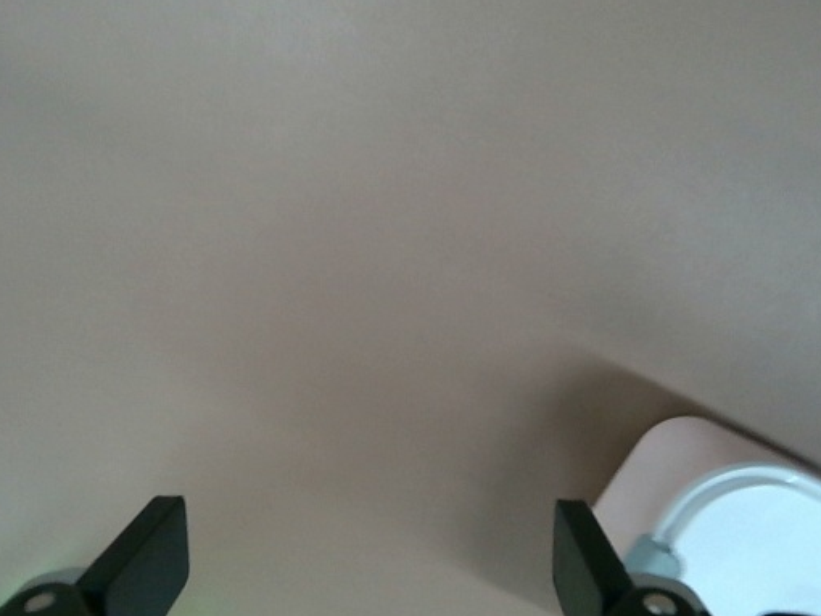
how far left or right do the fingers have to go to be in line with the lid
Answer in metres.
right: 0.253 meters
From where this photo was taken, how far away is the lid in metres?
around 0.420 meters
